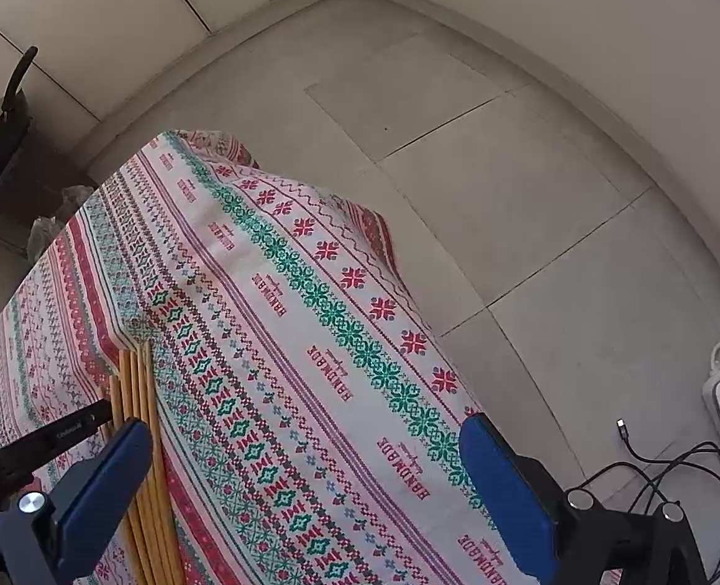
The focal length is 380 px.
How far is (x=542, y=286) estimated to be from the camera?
1.534 ft

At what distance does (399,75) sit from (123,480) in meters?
0.79

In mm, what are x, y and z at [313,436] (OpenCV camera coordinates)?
(-25, 83, 208)

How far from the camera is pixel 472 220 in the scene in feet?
1.73

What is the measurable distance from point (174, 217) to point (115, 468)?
0.896 ft

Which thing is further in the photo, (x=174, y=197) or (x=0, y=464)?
(x=174, y=197)

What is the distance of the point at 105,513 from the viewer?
62 millimetres

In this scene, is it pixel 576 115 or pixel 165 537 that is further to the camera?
pixel 576 115

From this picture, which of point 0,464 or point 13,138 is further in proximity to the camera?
point 13,138

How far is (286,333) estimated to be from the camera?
0.24 m

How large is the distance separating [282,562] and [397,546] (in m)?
0.07

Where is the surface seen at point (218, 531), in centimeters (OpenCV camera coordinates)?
(-8.5, 15.3, 19.7)

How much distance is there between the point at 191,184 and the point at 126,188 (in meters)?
0.11

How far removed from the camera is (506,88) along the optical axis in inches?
23.75

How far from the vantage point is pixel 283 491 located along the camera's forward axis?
0.655 feet

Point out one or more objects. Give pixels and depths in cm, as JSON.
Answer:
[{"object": "tiled floor", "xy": [500, 153], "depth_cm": 55.7}]

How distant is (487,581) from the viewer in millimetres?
151

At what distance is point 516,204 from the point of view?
518mm
